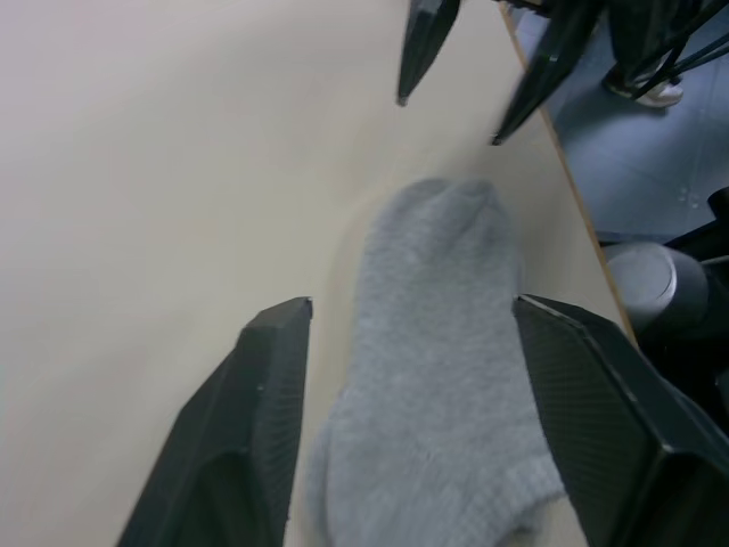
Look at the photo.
How far is the socks near 444,376 from me, looking through this camera?
=> 19.4 cm
Next, the distance between the socks near 444,376 and the point at 450,189.
=> 11.0 cm
please estimate depth for the point at 548,222
=> 25.7 cm
Does the camera see the point at 427,374 at a greater distance than the point at 450,189?
=> nope
